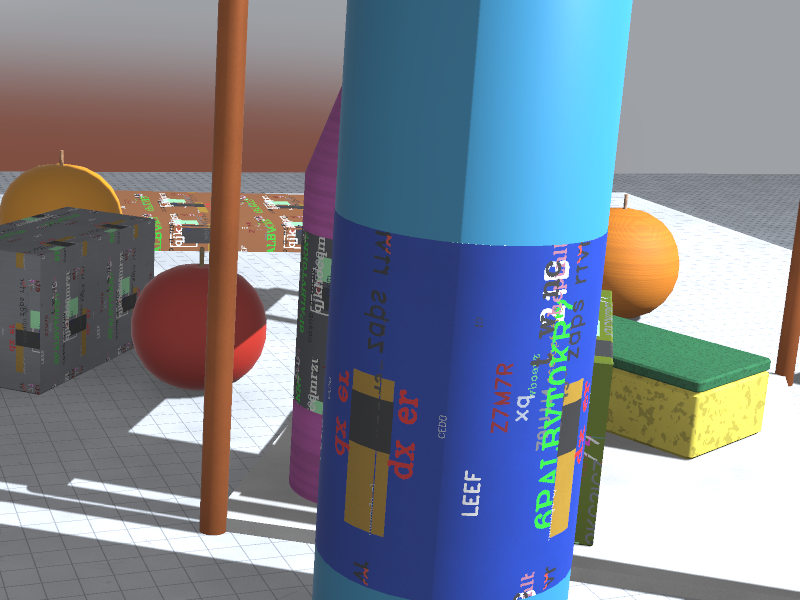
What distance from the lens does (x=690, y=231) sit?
4.245 ft

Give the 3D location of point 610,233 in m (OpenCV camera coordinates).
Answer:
(0.140, -0.044, 0.919)

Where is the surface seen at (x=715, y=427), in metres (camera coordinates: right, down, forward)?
(0.155, 0.063, 0.679)

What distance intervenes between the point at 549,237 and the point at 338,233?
68mm

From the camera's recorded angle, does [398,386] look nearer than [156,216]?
Yes

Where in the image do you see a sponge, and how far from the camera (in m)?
(683,390), 0.667 m

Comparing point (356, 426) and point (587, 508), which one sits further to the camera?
point (587, 508)

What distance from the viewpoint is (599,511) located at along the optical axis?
0.600m

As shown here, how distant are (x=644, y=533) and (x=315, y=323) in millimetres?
164

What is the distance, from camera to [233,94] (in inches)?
20.44

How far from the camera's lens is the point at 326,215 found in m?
0.559

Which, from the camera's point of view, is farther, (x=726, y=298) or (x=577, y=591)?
(x=726, y=298)

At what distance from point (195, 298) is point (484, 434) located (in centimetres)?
32.2

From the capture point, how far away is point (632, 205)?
55.60 inches

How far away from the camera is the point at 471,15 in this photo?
15.23 inches

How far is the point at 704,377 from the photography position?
2.187 ft

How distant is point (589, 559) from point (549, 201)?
201mm

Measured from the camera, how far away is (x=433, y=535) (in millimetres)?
425
